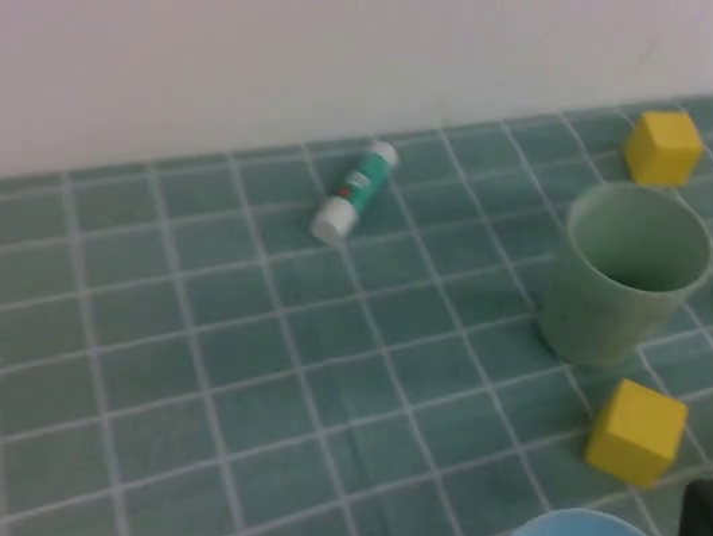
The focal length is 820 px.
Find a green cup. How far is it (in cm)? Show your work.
Position in the image: (635, 249)
Opposite edges: (602, 365), (654, 191)
Apparent size = sqrt((654 - 602)**2 + (365 - 191)**2) = 182 px
Real size ~ 10.0 cm
Distance = focal length * real size / apparent size = 820 * 10.0 / 182 = 45.1 cm
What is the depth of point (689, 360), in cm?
48.3
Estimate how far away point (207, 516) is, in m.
0.38
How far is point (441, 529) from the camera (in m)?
0.39
